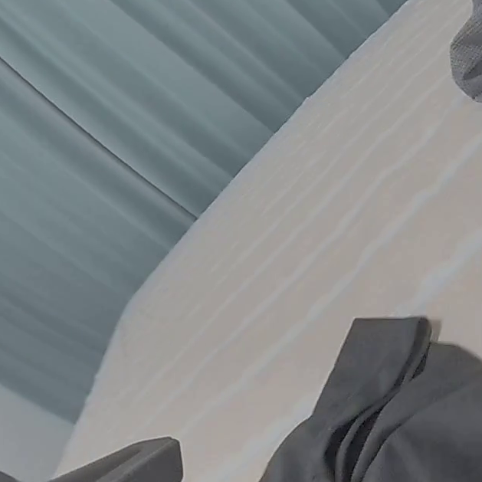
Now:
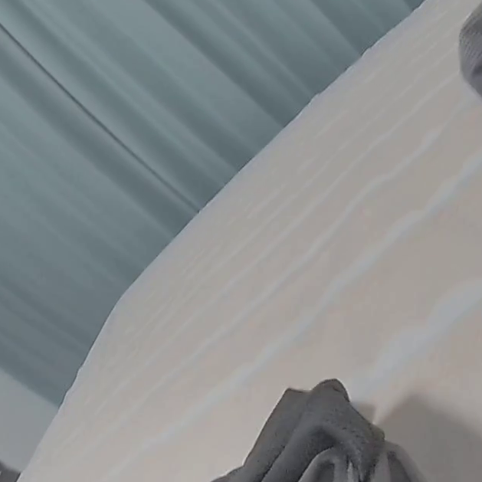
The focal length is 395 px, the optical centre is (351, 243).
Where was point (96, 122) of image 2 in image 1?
[90, 137]
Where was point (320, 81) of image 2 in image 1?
[307, 85]
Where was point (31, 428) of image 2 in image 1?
[43, 446]
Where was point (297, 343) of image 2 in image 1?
[345, 297]
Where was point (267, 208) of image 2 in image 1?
[282, 203]
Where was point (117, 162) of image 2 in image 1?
[114, 175]
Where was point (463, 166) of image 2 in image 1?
[462, 152]
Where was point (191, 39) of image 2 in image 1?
[181, 52]
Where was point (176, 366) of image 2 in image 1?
[221, 344]
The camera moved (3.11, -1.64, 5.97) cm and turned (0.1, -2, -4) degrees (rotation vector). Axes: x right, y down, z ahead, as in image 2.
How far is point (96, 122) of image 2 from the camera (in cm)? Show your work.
In image 1: (90, 137)
Lens distortion: too large to triangulate
Depth: about 117.7 cm
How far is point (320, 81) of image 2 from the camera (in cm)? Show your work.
In image 1: (307, 85)
Lens distortion: too large to triangulate
Depth: about 119.1 cm
